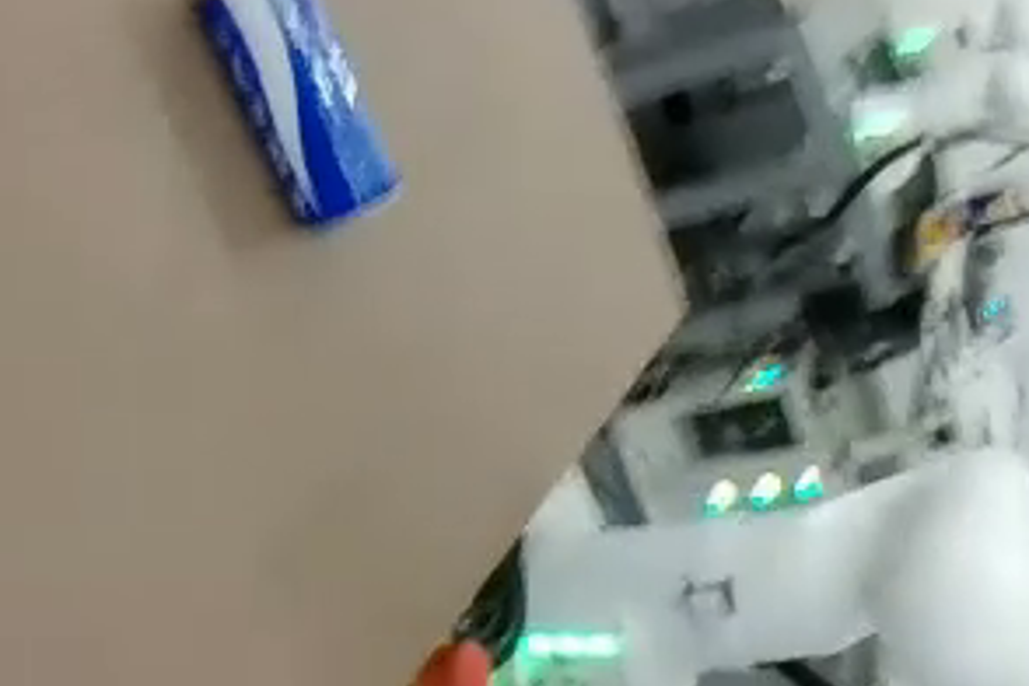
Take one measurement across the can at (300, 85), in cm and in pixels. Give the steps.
Real size ≈ 5.4 cm
Edge pixels: (243, 113), (348, 63)
Apparent size = √((348 - 243)² + (113 - 63)²) = 116 px
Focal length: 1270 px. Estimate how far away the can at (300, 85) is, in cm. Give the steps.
Distance = focal length · real size / apparent size = 1270 · 5.4 / 116 = 59.1 cm
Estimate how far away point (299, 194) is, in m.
0.582
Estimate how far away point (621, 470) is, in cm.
281.9
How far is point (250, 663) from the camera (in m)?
0.539
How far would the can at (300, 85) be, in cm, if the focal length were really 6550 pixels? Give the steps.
Distance = focal length · real size / apparent size = 6550 · 5.4 / 116 = 304.9 cm
